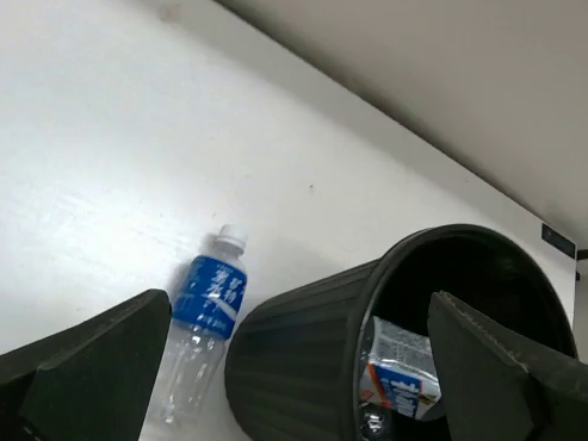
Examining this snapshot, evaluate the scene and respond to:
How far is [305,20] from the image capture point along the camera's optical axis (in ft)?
1.948

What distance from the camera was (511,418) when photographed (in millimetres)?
84

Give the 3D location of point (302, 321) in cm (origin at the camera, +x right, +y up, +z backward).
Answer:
(0.7, -8.1, -37.1)

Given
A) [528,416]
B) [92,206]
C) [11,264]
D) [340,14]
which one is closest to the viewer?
[528,416]

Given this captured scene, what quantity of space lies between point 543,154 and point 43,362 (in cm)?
73.5

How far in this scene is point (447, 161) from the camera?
0.743 meters

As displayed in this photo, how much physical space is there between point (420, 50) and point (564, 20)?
158 mm

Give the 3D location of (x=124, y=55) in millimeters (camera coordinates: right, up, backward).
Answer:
(-184, 179, -526)

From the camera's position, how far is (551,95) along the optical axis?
58.0cm

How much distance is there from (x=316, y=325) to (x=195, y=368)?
0.200m

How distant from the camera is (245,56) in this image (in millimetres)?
600

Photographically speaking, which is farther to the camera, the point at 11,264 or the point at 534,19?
the point at 534,19

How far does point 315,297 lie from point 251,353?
0.104 meters

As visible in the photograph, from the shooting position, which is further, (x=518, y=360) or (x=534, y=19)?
(x=534, y=19)

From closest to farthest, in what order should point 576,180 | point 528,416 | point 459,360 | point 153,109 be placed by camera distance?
1. point 528,416
2. point 459,360
3. point 153,109
4. point 576,180

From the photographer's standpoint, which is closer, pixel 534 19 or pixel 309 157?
pixel 534 19

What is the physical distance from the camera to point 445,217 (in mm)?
714

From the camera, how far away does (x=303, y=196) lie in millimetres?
599

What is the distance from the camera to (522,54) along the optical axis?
21.20 inches

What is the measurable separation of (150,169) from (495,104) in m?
0.447

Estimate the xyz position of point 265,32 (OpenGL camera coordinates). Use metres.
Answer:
(-0.037, 0.246, -0.630)

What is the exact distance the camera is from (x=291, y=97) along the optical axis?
0.622 metres

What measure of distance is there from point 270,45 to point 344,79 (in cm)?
11.4
